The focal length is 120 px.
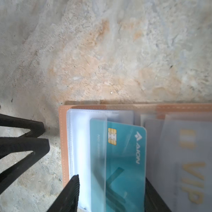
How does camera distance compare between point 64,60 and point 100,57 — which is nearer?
point 100,57

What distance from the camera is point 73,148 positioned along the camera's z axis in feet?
0.42

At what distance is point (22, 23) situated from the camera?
0.596 ft

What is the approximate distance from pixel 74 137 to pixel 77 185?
0.05 meters

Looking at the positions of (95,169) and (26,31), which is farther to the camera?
(26,31)

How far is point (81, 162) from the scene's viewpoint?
0.12 meters

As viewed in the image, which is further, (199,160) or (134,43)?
(134,43)

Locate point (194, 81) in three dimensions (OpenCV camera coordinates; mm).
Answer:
(60, -15, 81)

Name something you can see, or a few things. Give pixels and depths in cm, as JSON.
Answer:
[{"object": "teal credit card", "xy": [125, 165], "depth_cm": 7.8}, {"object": "pale VIP card", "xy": [210, 155], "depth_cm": 7.1}, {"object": "open card holder", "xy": [63, 147], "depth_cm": 14.5}]

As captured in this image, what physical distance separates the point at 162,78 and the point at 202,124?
0.129ft

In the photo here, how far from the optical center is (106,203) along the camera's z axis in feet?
0.28

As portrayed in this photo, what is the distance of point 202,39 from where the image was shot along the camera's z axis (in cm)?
7.8

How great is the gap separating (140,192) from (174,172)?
0.03 metres

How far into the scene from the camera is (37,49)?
0.17m

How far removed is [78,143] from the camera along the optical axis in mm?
122

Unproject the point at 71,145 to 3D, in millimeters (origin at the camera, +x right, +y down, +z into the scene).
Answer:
(-38, 41, 130)

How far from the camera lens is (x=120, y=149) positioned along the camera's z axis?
0.08 metres

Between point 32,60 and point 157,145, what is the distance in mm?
188
